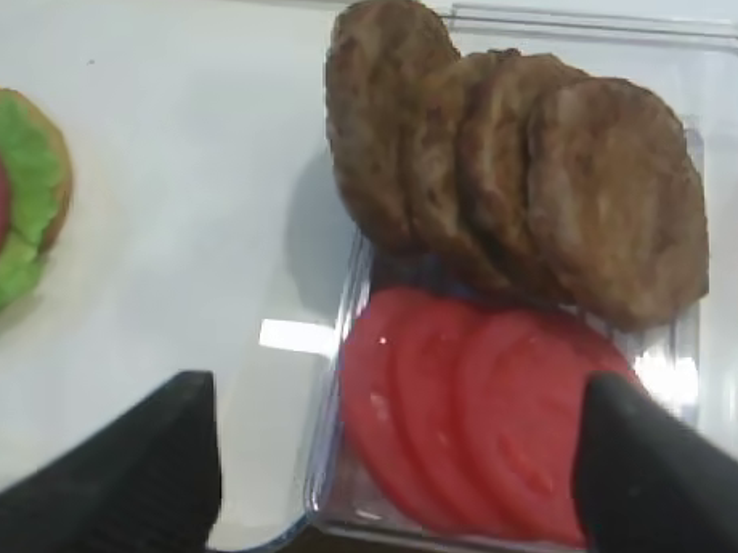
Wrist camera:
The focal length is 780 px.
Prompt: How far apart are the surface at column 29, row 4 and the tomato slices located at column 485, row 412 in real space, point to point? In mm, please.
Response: 303 mm

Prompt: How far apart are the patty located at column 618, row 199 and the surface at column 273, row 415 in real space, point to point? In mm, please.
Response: 148 mm

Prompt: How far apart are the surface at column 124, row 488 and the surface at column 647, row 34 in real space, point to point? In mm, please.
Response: 320 mm

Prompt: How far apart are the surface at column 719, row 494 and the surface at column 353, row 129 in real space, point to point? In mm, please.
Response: 188 mm

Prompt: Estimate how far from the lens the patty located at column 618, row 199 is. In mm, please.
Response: 264 mm

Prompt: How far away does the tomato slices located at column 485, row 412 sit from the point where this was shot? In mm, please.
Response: 241 mm

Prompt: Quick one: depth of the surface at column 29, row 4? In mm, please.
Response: 388 mm

